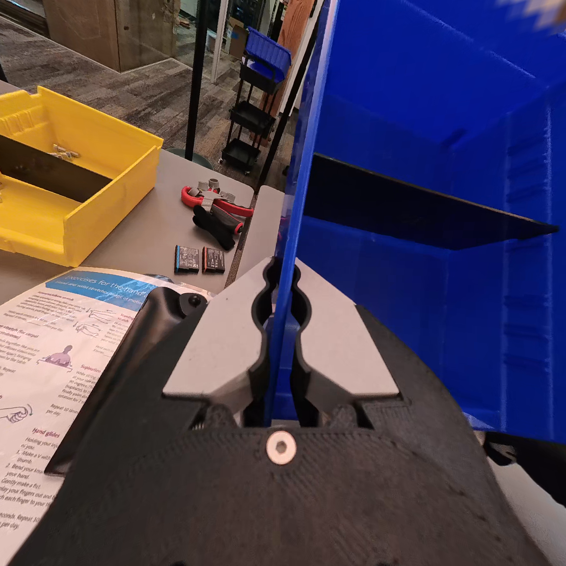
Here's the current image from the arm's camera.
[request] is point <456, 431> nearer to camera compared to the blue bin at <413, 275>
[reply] yep
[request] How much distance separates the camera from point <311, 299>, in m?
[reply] about 0.097m
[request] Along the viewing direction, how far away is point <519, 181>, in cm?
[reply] about 19.9cm
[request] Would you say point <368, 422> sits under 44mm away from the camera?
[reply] nope
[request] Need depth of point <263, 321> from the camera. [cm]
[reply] about 10.5cm
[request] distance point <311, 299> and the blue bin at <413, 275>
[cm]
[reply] about 16.9cm
